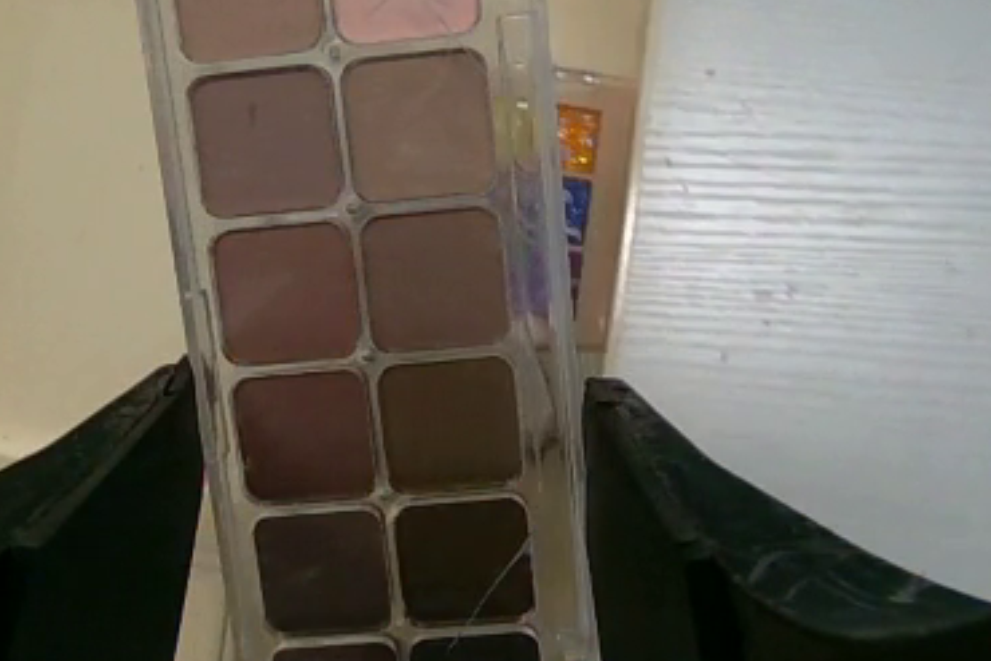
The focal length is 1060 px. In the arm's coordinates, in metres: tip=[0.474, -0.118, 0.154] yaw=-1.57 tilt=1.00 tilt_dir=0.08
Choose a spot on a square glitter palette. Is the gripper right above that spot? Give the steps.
Square glitter palette: at (341, 14)
Spot straight below the gripper: (394, 396)
Offset right in the image ≈ -0.005 m
Offset up in the image ≈ 0.049 m
Image right, in the arm's axes = (cos(yaw), sin(yaw)) = (cos(-1.57), sin(-1.57)) = (0.001, -1.000)
Image up, in the arm's axes = (-sin(yaw), cos(yaw)) = (1.000, 0.001)
Move = offset right · image right + offset up · image up = -0.005 · (0.001, -1.000) + 0.049 · (1.000, 0.001) = (0.049, 0.005) m
Target = tip + move = (0.474, -0.118) + (0.049, 0.005) = (0.523, -0.113) m
Distance to move = √(0.049² + 0.005²) = 0.049 m
Lined up (within 0.02 m)? 0.049 ≥ 0.02, so no
